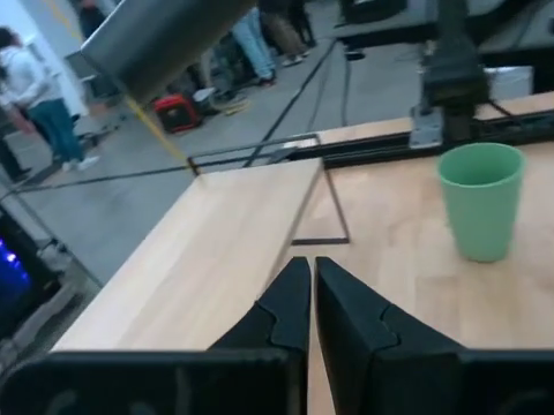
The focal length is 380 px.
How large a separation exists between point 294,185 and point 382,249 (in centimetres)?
16.8

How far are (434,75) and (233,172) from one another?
13.97 inches

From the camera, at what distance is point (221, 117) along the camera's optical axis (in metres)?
4.17

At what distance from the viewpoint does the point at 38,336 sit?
190.0 centimetres

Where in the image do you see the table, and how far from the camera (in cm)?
(396, 277), 46.9 cm

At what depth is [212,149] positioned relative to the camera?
135.44 inches

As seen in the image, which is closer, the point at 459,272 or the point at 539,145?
the point at 459,272

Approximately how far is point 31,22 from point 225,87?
101.22 inches

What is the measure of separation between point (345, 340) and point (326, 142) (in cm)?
78.1

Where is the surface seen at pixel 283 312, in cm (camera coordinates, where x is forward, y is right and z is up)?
(7.1, 0.1, -2.0)

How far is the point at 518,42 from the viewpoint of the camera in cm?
76.5

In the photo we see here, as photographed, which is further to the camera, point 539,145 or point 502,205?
point 539,145

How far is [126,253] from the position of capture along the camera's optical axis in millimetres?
2399

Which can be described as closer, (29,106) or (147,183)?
(147,183)

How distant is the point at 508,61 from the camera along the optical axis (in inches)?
31.48

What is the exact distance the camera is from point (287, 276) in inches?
3.56

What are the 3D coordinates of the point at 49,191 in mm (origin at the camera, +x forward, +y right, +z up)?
(4045, -2485, 170)

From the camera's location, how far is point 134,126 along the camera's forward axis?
5.06 metres
